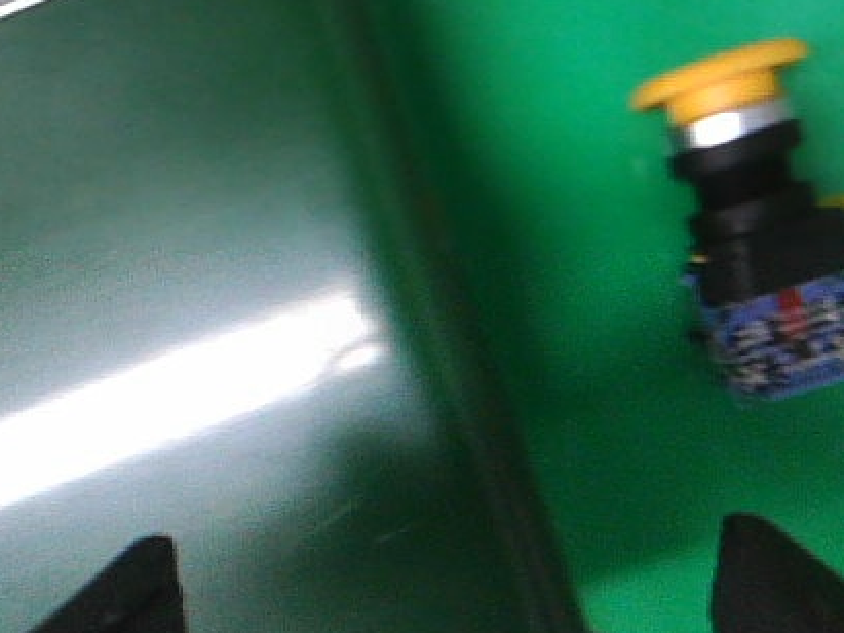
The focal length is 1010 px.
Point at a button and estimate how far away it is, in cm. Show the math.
Pixel: (758, 218)
Opposite edges: (718, 54), (808, 392)
Size in the image = √((808 - 718)² + (392 - 54)²) = 350 px
Actual size ≈ 7.5 cm
Distance from the camera = focal length × actual size / size in the image = 1010 × 7.5 / 350 = 21.6 cm
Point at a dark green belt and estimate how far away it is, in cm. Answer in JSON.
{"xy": [118, 331], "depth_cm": 18.7}
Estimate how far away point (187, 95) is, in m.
0.19
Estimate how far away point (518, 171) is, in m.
0.25
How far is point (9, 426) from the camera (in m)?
0.19
